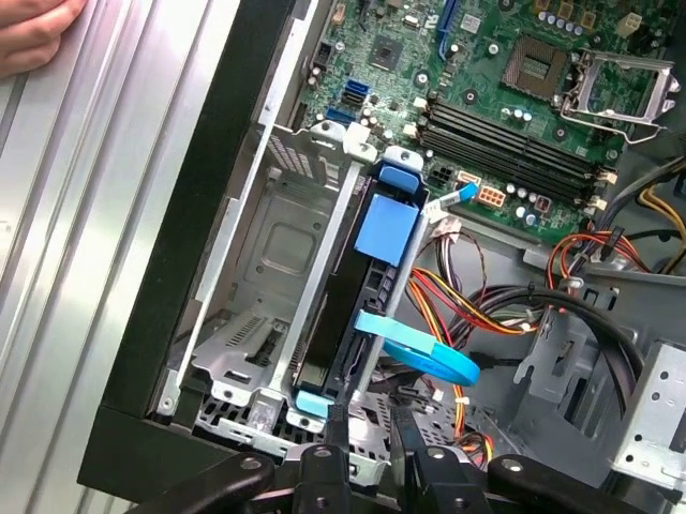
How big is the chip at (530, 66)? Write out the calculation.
Actual size ≈ 4.2 cm
Opposite edges: (510, 58), (560, 78)
Apparent size = √((560 − 510)² + (78 − 58)²) = 54 px
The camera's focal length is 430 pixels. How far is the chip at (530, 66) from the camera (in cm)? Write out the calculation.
Distance = focal length × actual size / apparent size = 430 × 4.2 / 54 = 33.4 cm
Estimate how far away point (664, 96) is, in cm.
30.4
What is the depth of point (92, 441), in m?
0.172
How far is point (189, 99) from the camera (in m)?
0.340
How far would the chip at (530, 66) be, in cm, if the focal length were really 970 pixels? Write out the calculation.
Distance = focal length × actual size / apparent size = 970 × 4.2 / 54 = 75.4 cm
